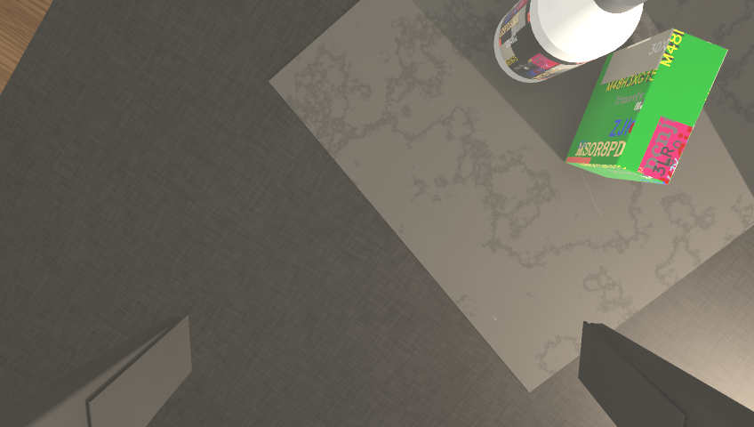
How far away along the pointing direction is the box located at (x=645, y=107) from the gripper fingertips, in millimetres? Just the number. 186
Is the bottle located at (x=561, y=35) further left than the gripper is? no
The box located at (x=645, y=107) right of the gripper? yes
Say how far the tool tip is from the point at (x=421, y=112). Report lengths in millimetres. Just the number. 278
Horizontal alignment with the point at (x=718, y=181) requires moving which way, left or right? right
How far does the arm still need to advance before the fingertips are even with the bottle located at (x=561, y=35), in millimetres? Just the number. 162
